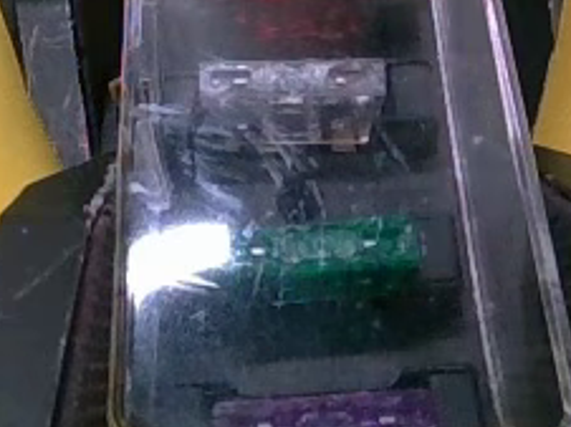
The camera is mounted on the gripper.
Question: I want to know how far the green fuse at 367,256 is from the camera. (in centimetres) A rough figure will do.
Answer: ~9 cm

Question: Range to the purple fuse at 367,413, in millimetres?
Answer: ~80 mm

